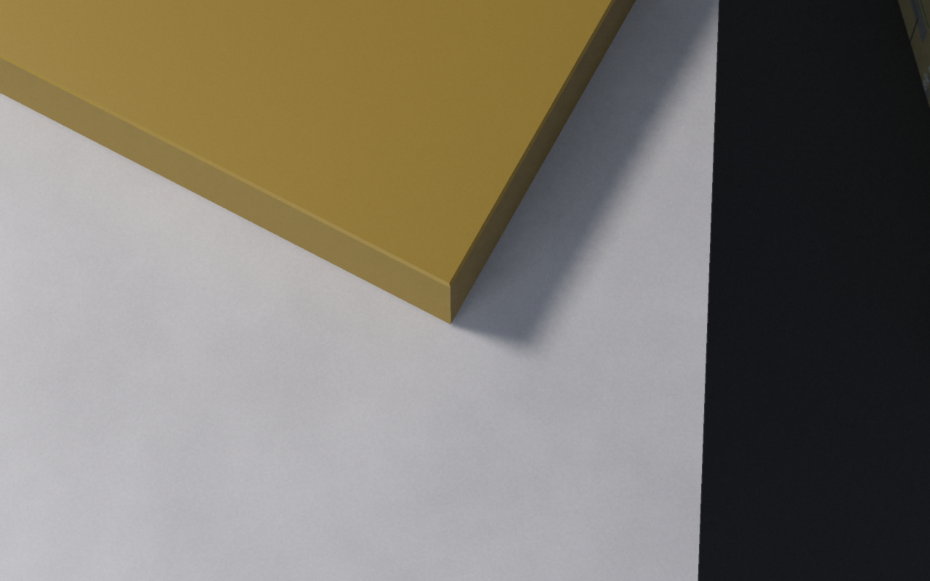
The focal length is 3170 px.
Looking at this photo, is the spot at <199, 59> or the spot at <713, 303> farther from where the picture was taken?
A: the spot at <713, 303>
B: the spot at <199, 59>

A

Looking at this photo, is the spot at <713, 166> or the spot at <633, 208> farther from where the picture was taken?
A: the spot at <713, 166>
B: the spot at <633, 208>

A

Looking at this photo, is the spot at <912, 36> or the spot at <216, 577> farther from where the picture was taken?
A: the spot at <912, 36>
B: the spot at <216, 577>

A

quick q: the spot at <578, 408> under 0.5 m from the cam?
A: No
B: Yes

A

